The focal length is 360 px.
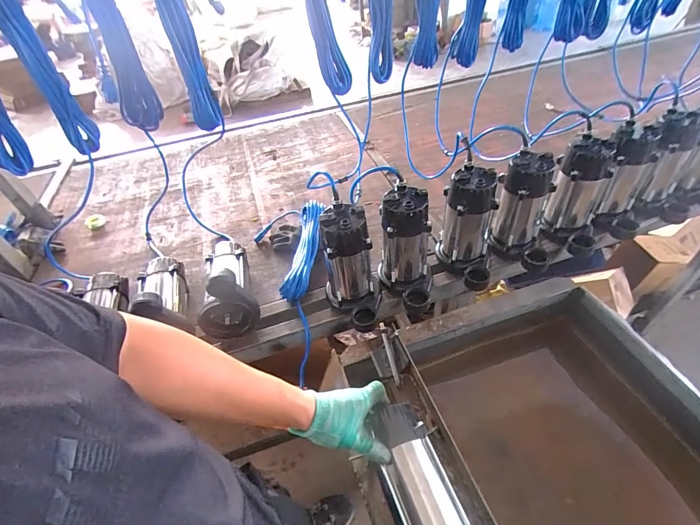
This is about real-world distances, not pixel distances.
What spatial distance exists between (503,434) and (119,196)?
131.1 centimetres

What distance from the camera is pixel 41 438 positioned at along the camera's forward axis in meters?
0.180

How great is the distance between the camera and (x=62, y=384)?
0.210m

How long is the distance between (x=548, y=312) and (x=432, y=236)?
1.039 feet

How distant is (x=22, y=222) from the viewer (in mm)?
1080

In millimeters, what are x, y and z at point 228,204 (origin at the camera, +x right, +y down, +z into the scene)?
(-378, -181, 1120)

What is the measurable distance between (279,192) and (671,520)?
1166 millimetres

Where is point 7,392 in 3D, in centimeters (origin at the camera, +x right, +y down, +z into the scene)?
(-17.4, 6.6, 18.3)

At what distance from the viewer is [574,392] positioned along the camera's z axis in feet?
2.659

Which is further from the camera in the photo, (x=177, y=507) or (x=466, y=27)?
(x=466, y=27)

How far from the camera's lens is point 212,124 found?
31.87 inches

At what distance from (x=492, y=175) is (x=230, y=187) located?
2.707 feet

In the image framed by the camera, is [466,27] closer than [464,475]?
No

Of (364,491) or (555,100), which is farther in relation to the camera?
(555,100)

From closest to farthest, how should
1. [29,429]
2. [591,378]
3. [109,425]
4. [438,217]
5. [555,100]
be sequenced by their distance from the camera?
1. [29,429]
2. [109,425]
3. [591,378]
4. [438,217]
5. [555,100]

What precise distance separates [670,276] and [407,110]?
1170 millimetres

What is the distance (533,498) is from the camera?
65.5 cm

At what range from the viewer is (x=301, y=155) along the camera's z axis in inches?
50.67

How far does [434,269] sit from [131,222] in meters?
0.920

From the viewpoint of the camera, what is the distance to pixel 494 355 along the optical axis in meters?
0.844

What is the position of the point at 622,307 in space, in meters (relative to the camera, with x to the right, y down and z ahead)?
(0.999, 0.165, 1.314)

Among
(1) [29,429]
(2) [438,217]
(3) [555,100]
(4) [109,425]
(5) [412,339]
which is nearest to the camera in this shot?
(1) [29,429]

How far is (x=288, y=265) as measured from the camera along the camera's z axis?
2.930 ft
